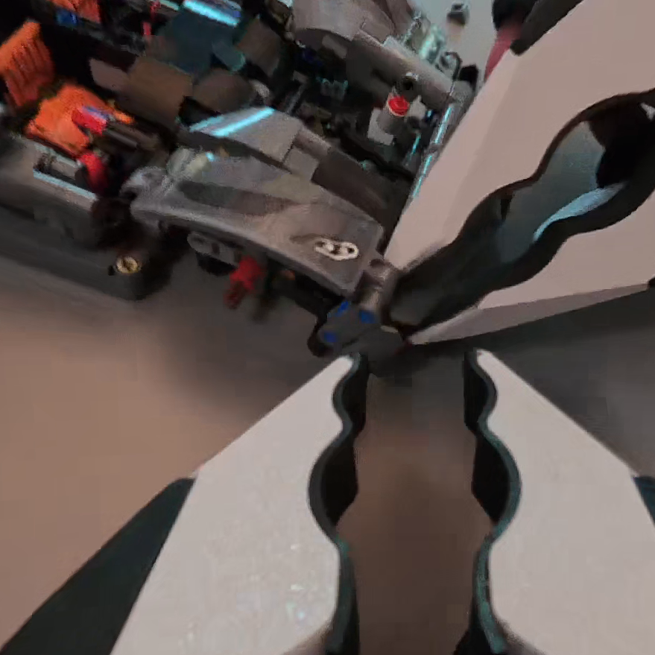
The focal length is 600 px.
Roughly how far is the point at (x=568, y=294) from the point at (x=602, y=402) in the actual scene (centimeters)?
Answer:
6 centimeters
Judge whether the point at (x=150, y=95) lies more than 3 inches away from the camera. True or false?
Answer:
True
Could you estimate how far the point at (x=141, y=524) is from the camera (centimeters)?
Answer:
9 centimeters
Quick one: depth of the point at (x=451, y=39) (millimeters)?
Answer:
284 millimeters
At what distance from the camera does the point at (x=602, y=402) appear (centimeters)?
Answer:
19 centimeters
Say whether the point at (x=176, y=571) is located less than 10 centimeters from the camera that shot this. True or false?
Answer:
True
